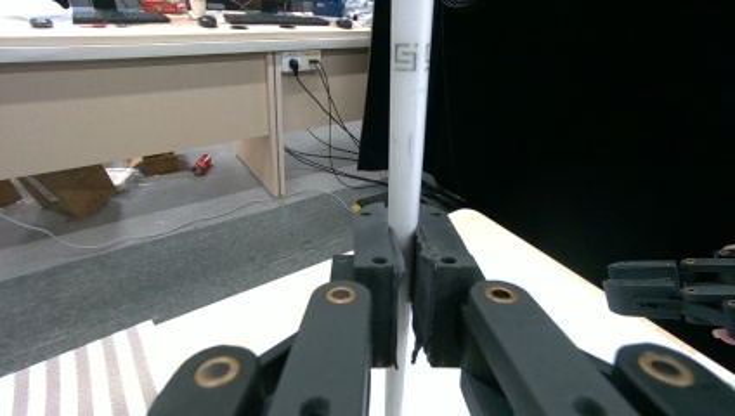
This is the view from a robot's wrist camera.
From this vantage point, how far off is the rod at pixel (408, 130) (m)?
about 0.083 m

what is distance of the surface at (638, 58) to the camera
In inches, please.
about 35.5 in

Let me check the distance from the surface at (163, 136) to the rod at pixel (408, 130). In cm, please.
about 154.7 cm

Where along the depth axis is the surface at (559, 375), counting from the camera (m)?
about 0.051 m

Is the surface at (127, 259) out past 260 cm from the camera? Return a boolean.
false

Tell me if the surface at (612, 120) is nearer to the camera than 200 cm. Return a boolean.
true

